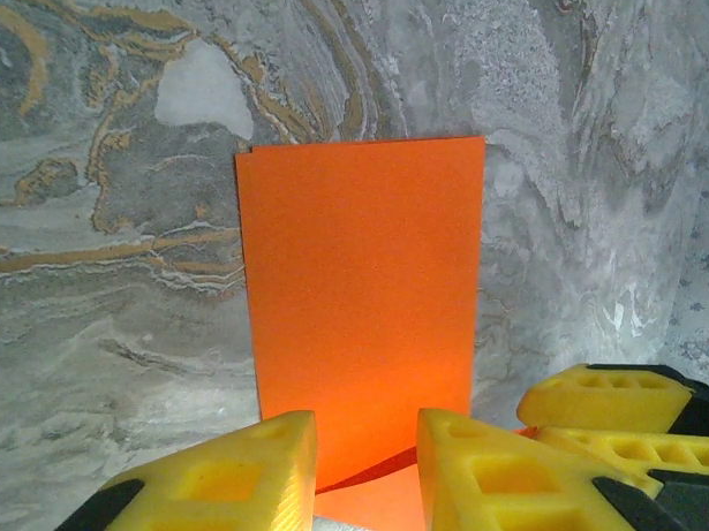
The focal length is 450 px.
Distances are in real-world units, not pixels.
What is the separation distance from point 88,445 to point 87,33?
0.077m

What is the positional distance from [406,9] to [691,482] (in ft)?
0.523

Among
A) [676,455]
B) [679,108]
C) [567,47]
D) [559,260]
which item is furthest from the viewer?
[679,108]

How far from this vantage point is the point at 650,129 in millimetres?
314

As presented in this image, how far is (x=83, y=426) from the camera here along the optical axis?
0.089 metres

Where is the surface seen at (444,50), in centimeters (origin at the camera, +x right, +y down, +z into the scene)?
(2.8, -6.8, 14.1)

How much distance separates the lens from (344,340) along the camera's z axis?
136mm

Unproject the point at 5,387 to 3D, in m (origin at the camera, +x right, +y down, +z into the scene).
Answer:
(-0.061, 0.021, 0.078)

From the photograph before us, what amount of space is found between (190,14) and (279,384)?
8.9cm

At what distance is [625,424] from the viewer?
179 millimetres

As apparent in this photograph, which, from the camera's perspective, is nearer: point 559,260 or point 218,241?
point 218,241

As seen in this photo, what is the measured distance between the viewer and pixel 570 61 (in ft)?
0.671

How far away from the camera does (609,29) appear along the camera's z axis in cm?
22.7

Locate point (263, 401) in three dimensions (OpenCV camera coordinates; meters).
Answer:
(-0.024, 0.036, 0.119)

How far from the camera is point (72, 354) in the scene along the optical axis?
0.278 feet

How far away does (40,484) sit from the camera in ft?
0.281

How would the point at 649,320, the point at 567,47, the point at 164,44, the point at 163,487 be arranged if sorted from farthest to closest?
the point at 649,320
the point at 567,47
the point at 164,44
the point at 163,487

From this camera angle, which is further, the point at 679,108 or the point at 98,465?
the point at 679,108

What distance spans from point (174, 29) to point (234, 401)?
0.275 ft

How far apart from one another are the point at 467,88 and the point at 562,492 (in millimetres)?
131

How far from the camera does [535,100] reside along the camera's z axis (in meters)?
0.189

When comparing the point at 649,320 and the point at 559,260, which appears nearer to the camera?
the point at 559,260

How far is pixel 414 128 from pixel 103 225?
0.092 meters
